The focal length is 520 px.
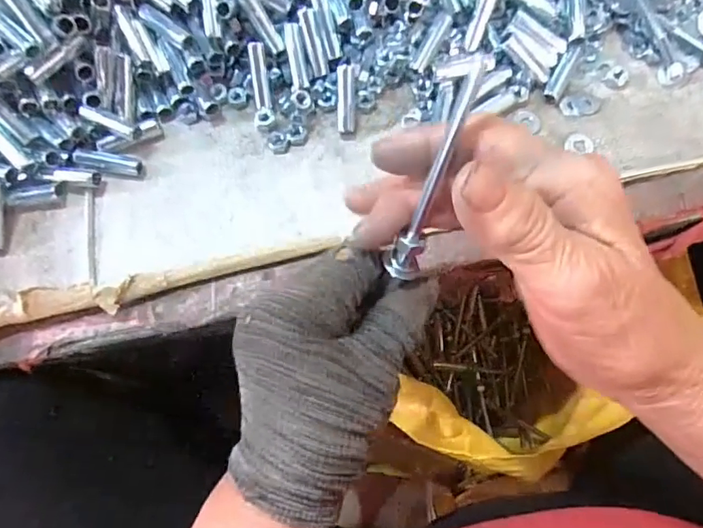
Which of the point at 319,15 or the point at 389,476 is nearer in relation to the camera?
the point at 319,15

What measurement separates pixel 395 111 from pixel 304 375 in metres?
0.213

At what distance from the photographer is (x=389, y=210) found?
8.76 inches

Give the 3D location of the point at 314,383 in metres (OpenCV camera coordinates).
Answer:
(-0.015, 0.049, 0.210)

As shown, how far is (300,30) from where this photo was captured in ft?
1.110

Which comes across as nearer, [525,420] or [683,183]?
[683,183]

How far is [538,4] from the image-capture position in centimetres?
34.5

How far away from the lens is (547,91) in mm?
346

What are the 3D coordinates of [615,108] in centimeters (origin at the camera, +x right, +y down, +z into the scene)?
(17.7, -10.4, 34.5)

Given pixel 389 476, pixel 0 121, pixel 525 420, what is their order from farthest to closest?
1. pixel 525 420
2. pixel 389 476
3. pixel 0 121

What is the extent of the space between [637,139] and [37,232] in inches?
15.45

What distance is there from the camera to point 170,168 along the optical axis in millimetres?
348

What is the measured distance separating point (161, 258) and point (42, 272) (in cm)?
7.6

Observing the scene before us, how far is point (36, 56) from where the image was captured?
30.9cm

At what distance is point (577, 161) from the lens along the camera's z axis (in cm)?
18.7

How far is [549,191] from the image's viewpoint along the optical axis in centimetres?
18.5

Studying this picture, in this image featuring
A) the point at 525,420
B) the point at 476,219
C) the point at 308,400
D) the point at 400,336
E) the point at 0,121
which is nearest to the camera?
the point at 476,219

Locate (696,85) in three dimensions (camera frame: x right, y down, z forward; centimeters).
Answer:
(23.3, -12.1, 34.8)

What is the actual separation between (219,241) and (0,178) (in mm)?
142

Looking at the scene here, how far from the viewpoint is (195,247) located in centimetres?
32.5

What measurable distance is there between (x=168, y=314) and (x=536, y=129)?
26.6cm

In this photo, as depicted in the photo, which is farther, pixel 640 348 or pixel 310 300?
pixel 310 300

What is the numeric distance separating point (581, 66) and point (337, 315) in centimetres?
26.4
